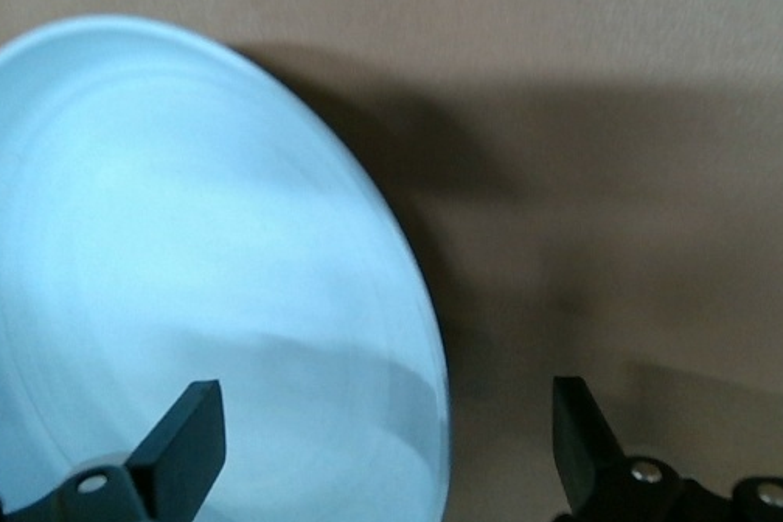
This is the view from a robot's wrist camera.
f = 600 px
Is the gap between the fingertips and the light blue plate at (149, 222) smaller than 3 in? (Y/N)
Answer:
N
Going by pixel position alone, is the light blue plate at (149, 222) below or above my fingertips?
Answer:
above
